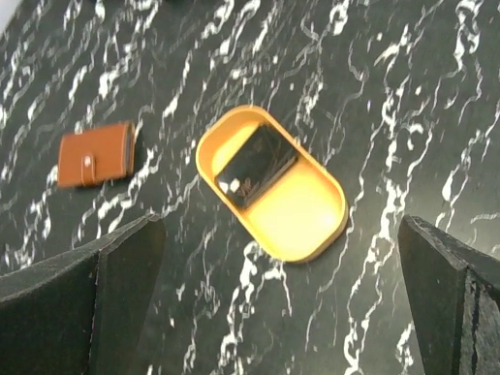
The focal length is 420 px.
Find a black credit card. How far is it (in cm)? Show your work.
Pixel: (265, 157)
Edges: (225, 195), (283, 137)
Size in pixels = sqrt((283 - 225)**2 + (195 - 137)**2) = 82 px
Physical size ~ 9.3 cm
Depth = focal length * physical size / size in pixels = 420 * 9.3 / 82 = 47.6 cm
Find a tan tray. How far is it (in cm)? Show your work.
Pixel: (293, 220)
Edges: (237, 217), (305, 150)
Size in pixels = sqrt((305 - 237)**2 + (217 - 150)**2) = 95 px
Physical size ~ 10.9 cm
Depth = focal length * physical size / size in pixels = 420 * 10.9 / 95 = 48.2 cm
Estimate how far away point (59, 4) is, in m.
0.69
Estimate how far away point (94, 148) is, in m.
0.56
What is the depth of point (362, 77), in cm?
51.5
